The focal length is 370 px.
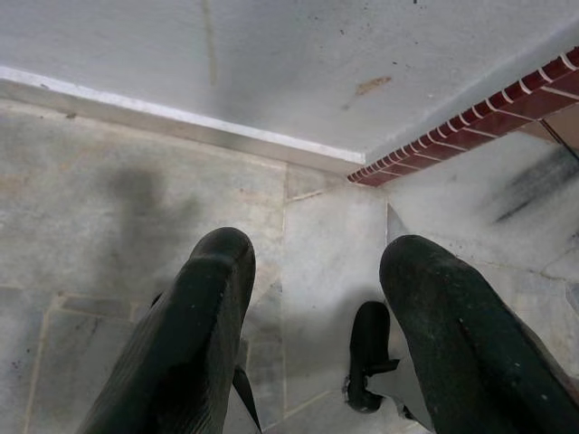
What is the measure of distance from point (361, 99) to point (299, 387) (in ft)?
1.648

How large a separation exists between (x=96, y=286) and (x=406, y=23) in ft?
1.903

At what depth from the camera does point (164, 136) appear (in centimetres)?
64.1

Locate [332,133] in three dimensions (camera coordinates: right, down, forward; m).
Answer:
(0.059, -0.132, 0.557)

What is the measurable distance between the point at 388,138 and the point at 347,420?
510 mm

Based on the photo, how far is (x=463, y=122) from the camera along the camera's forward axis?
41.0cm

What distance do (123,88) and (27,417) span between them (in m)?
0.518

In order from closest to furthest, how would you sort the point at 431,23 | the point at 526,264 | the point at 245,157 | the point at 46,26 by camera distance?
1. the point at 431,23
2. the point at 46,26
3. the point at 245,157
4. the point at 526,264

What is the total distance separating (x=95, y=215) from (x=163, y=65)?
30.2cm

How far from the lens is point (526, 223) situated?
32.97 inches

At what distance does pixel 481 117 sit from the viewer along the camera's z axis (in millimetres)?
388

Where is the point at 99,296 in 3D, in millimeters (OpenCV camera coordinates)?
(-319, 125, 595)

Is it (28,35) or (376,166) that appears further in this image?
(376,166)

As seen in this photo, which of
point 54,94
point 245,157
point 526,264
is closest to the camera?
point 54,94

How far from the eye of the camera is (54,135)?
1.973ft

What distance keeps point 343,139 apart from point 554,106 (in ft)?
0.961

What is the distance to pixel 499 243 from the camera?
810 millimetres

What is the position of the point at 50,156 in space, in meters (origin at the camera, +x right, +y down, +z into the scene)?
(-0.404, -0.105, 0.597)

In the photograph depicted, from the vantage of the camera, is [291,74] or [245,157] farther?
[245,157]

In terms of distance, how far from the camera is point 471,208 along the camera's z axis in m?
0.796

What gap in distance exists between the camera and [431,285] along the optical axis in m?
0.078

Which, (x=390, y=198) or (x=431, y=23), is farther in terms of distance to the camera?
(x=390, y=198)

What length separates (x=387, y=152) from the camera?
564 mm
